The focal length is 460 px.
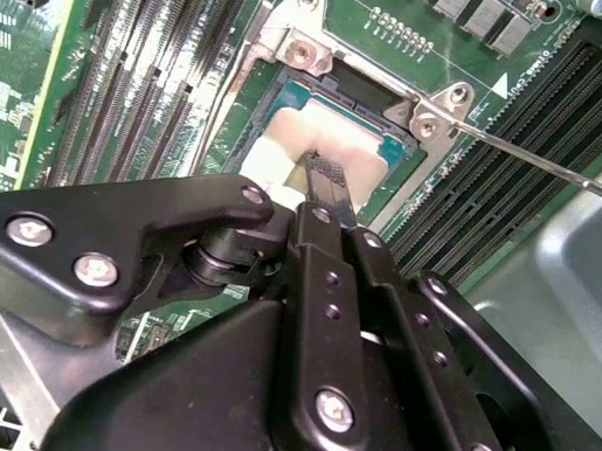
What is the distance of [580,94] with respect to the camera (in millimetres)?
145

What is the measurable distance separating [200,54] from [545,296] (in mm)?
144

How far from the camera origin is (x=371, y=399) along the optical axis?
0.079 m

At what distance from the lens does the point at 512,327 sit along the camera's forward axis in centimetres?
17.6

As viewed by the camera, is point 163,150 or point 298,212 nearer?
point 298,212

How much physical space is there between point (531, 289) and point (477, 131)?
0.072 metres

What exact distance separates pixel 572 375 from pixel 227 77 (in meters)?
0.143

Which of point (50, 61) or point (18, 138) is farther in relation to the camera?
point (18, 138)

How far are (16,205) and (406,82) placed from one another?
0.372ft

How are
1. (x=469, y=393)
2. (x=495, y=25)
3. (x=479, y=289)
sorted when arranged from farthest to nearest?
1. (x=479, y=289)
2. (x=495, y=25)
3. (x=469, y=393)

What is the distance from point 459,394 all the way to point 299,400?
0.033m

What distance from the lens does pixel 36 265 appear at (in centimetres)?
6.4

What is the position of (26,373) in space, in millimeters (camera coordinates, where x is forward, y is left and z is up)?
(64, 39, -21)

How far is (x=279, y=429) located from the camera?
6.2 cm

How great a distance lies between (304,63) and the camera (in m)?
0.133

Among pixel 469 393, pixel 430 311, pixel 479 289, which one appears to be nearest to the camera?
pixel 469 393

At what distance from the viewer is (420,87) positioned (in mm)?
144

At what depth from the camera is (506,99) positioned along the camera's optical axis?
0.487ft

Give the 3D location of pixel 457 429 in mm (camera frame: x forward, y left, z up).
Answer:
(71, -24, -31)

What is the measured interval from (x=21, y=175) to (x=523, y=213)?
0.167 metres

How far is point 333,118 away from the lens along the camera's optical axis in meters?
0.143

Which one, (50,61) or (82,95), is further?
(82,95)

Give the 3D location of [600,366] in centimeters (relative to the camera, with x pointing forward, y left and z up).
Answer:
(14.3, -9.1, -4.3)
